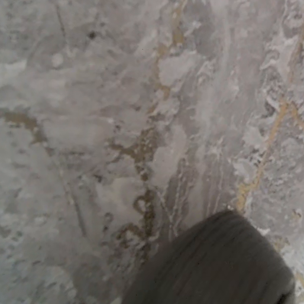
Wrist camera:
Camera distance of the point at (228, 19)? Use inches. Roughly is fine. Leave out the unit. 4
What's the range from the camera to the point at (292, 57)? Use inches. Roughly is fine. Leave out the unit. 4
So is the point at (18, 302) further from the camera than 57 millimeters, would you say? yes
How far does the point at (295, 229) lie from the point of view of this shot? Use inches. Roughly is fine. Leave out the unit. 5
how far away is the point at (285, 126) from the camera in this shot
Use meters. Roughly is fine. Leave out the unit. 0.12
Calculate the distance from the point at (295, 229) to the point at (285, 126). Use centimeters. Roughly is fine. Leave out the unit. 3
